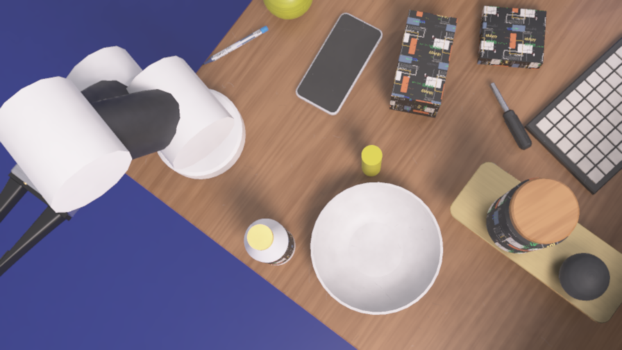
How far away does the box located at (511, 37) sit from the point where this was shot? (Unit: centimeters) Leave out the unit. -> 95.7
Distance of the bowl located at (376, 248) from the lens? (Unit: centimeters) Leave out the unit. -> 94.5
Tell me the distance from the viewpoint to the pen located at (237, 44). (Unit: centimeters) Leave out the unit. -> 100.7
